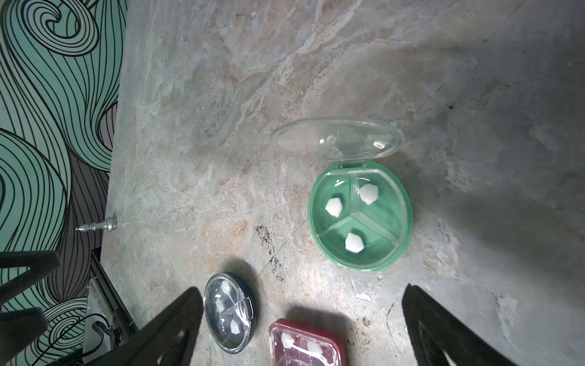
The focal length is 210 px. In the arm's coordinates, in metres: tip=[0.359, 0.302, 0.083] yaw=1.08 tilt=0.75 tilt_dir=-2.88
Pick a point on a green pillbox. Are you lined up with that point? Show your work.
Green pillbox: at (360, 215)
Spot straight below the gripper: (343, 262)
Gap right in the picture ≈ 0.009 m
Gap up in the picture ≈ 0.031 m
Picture right, in the arm's axes = (cos(yaw), sin(yaw)) = (cos(1.08), sin(1.08)) = (0.471, 0.882)
Picture up, in the arm's axes = (-sin(yaw), cos(yaw)) = (-0.882, 0.471)
Move = gap right · picture right + gap up · picture up = 0.009 · (0.471, 0.882) + 0.031 · (-0.882, 0.471) = (-0.023, 0.023) m
Goal = tip + move = (0.359, 0.302) + (-0.023, 0.023) = (0.336, 0.325) m
Distance to move = √((-0.023)² + 0.023²) = 0.033 m
Lined up (within 0.02 m)? 0.033 ≥ 0.02, so no
